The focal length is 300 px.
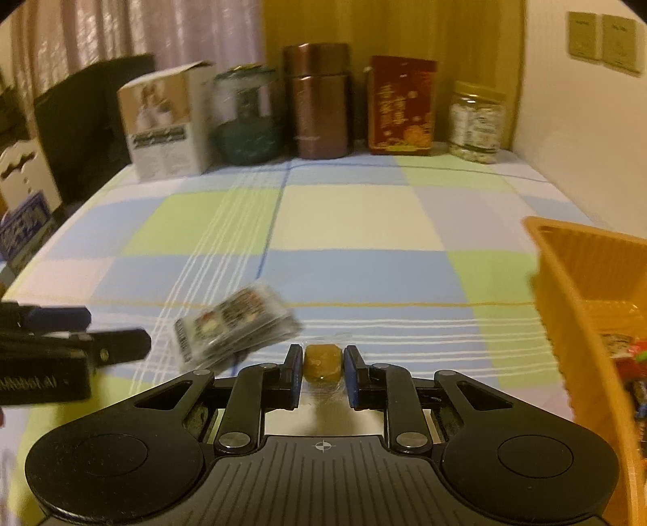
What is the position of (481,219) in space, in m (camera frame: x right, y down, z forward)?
(0.185, -0.071, 0.313)

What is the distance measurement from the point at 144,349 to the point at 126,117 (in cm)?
44.4

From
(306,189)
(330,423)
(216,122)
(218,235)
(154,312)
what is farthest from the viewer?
(216,122)

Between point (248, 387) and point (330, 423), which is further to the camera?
point (330, 423)

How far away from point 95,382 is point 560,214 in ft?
1.84

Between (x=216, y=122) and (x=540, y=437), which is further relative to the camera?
(x=216, y=122)

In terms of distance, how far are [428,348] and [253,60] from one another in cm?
135.6

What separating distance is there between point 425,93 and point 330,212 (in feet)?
0.89

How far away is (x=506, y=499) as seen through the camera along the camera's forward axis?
3.6 cm

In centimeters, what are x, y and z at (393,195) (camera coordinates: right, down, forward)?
(8.9, -10.6, 35.9)

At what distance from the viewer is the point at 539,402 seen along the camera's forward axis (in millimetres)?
148

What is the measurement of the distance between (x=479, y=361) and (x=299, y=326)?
12.8 centimetres

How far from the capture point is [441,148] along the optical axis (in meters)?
0.50

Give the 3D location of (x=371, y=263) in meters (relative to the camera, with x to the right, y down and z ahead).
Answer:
(0.044, -0.015, 0.262)

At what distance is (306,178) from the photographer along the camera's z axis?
0.41 m

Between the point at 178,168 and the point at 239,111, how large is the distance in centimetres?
13.6

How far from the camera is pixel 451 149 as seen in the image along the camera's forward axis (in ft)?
1.55

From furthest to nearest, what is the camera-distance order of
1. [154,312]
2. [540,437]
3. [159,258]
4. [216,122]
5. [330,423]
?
[216,122]
[159,258]
[154,312]
[330,423]
[540,437]

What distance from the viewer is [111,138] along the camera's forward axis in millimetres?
557

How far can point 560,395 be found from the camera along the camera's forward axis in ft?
0.48

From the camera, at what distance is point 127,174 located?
503 millimetres

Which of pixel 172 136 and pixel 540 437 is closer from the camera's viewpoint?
pixel 540 437

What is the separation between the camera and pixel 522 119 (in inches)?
18.00
